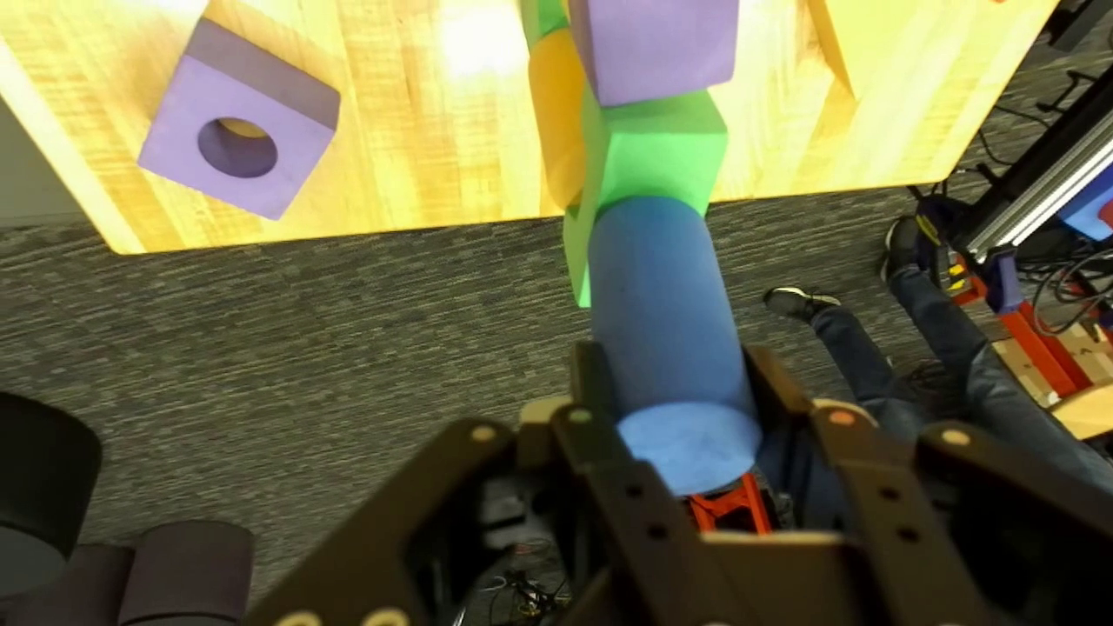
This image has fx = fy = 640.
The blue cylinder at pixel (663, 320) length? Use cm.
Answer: I'd say 8.8 cm.
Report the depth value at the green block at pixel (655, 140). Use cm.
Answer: That's 18.2 cm.
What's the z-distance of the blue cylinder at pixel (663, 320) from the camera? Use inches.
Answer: 6.3 in or so.
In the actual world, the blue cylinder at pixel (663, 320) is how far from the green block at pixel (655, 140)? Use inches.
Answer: About 2.2 in apart.
